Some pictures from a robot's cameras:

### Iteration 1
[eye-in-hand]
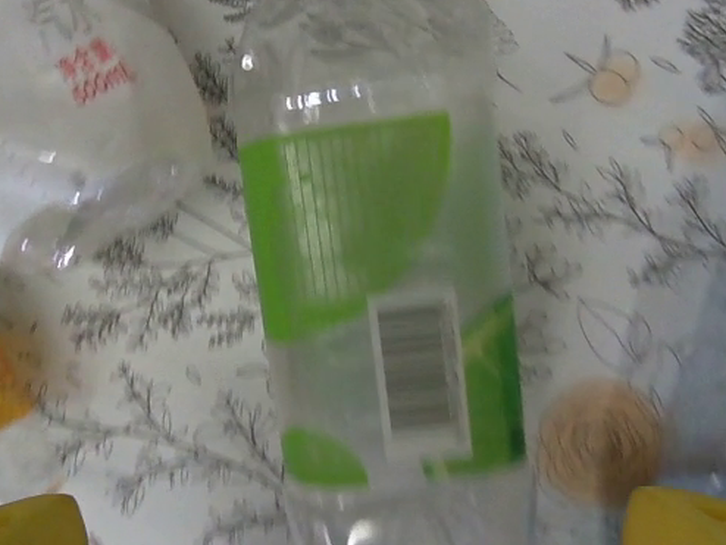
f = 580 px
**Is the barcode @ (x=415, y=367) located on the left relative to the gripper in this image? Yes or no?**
no


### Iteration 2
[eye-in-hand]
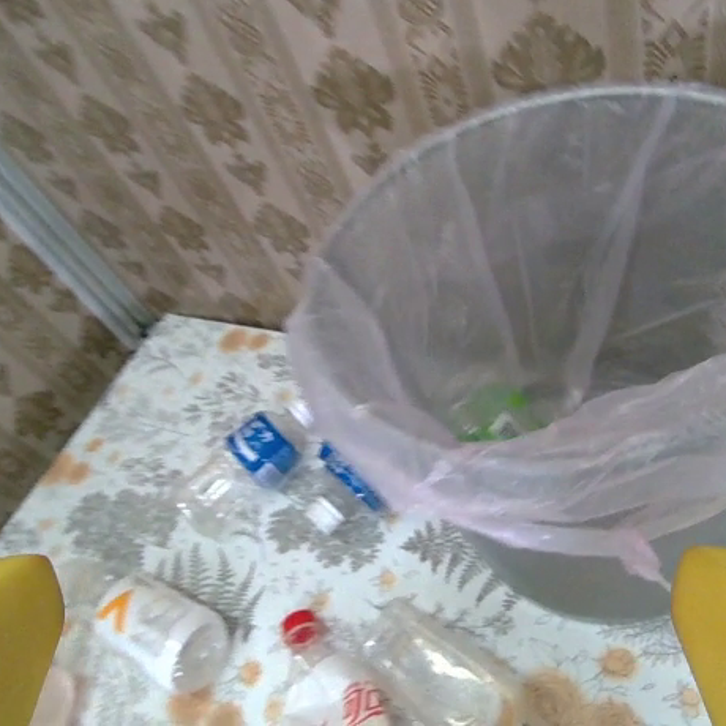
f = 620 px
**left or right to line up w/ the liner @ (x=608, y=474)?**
right


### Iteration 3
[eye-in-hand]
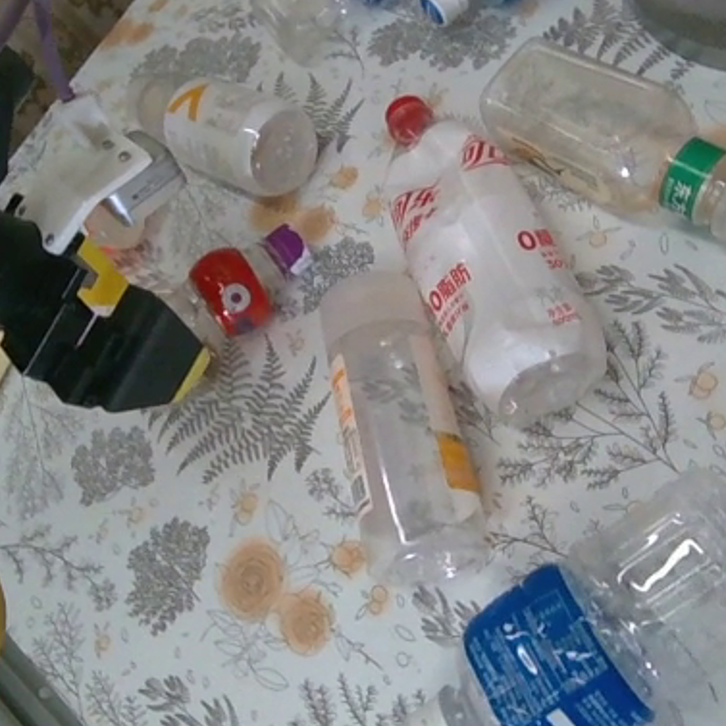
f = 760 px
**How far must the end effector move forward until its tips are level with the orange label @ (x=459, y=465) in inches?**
8.1

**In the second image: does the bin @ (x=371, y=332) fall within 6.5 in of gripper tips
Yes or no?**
no


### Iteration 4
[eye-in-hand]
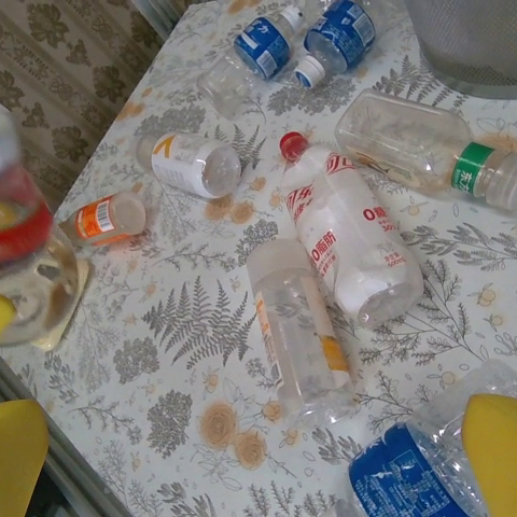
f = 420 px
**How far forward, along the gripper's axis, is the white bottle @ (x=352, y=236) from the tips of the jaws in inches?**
9.8

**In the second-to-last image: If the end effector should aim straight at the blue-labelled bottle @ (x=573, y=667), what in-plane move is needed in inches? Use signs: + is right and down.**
2.9, 6.4

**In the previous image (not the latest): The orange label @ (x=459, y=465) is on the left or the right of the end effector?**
right

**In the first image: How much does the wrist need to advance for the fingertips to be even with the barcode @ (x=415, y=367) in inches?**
1.0

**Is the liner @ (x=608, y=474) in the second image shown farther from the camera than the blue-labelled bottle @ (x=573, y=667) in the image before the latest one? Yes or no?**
no

